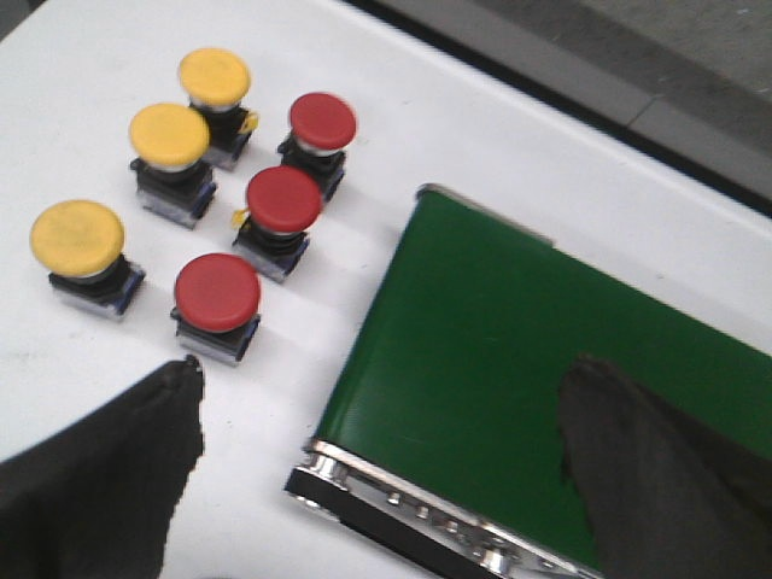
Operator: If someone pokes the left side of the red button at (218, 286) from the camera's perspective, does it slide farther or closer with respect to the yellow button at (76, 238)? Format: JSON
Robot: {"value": "farther"}
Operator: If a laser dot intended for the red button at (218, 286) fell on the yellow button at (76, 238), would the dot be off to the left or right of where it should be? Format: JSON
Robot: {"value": "left"}
